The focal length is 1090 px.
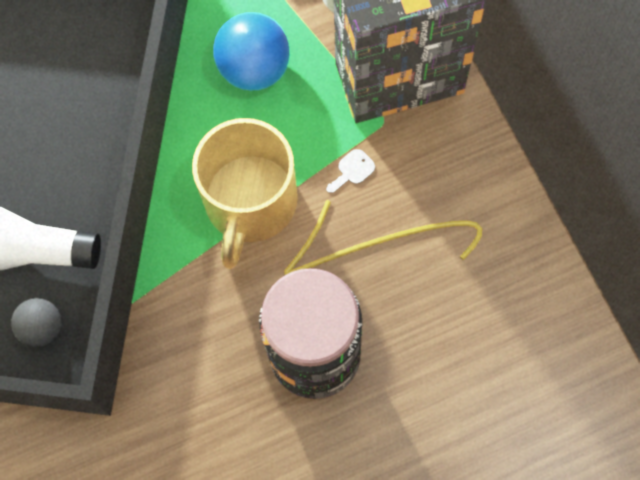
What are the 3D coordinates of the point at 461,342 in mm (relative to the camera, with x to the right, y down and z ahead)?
(118, 85, 908)

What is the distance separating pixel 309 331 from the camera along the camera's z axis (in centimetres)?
77.4

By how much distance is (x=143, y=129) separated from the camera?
89.6 cm

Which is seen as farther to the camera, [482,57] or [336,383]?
[482,57]

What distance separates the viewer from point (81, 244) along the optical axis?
2.924ft

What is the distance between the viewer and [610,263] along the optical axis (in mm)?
1373

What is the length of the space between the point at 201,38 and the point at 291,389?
0.341 metres

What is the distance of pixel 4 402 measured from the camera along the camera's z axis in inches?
35.39

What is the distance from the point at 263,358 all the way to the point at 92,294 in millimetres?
156

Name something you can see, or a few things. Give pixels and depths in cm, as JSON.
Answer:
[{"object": "key", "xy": [353, 169], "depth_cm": 95.5}]

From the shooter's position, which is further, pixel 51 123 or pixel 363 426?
pixel 51 123

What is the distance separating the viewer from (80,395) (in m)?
0.825

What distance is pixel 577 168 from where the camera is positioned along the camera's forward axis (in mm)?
1346

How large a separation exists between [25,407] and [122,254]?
15.5 centimetres

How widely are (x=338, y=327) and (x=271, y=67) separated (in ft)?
0.888

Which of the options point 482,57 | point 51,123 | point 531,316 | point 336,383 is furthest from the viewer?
point 482,57

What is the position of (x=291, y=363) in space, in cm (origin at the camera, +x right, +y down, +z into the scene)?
(-2.1, 8.9, 78.5)

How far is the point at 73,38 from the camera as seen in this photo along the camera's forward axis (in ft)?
3.285
